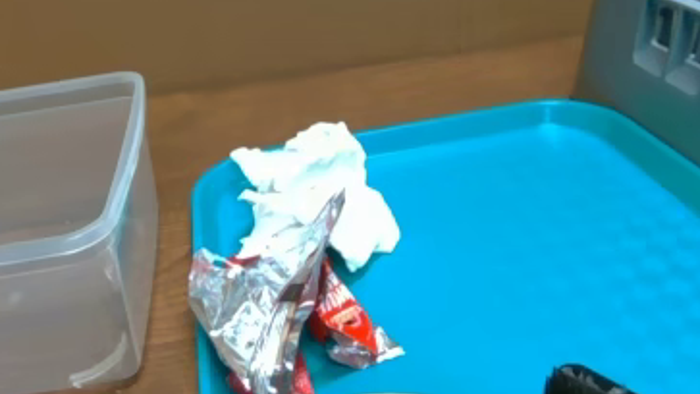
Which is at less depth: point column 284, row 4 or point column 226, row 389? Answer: point column 226, row 389
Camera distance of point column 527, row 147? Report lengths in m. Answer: about 0.465 meters
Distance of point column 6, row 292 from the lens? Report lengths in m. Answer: about 0.250 meters
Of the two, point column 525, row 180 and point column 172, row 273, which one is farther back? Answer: point column 525, row 180
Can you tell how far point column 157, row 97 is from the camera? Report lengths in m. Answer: about 0.596 meters
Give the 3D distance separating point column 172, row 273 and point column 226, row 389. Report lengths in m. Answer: about 0.108 meters
